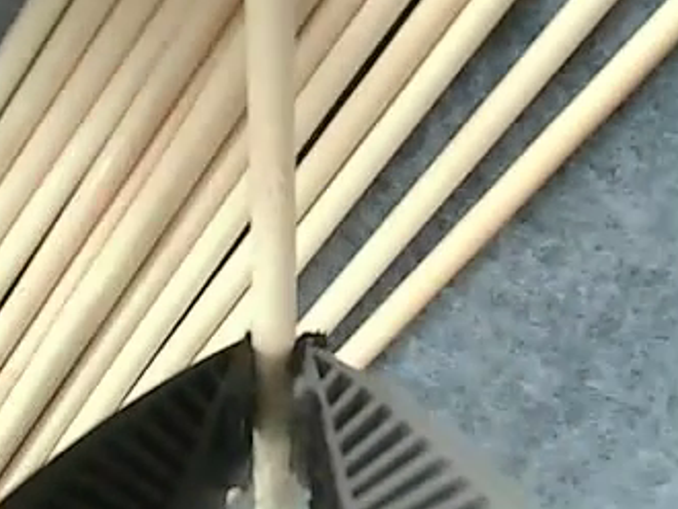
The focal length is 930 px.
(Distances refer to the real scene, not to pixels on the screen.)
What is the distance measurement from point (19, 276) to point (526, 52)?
0.096m

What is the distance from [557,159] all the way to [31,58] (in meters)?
0.087

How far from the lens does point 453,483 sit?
9.9 centimetres

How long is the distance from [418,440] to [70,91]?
0.084 m

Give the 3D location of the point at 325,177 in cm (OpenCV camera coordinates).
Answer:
(-0.2, -1.3, 15.3)

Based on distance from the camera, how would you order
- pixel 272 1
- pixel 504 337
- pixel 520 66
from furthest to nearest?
pixel 504 337
pixel 520 66
pixel 272 1

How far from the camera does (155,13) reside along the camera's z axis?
0.145 meters

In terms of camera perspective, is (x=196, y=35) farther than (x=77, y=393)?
No

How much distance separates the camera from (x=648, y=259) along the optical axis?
159 mm

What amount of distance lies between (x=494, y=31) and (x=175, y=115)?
0.053 m

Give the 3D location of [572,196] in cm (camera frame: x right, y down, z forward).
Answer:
(3.9, -1.0, 15.6)

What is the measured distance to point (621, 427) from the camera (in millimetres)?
171

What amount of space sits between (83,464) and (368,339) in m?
0.072

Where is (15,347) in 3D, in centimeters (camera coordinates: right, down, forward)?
(-6.0, 1.7, 17.1)

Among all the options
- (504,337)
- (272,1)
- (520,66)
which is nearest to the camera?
(272,1)

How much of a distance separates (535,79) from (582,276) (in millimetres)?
37

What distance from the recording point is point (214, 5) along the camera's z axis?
0.468ft

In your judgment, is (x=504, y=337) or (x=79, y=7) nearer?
(x=79, y=7)

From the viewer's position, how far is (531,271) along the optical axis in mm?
162

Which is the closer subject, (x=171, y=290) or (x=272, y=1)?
(x=272, y=1)

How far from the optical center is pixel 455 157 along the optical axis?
0.150m

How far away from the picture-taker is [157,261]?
0.529 ft

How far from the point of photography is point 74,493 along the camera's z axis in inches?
3.81
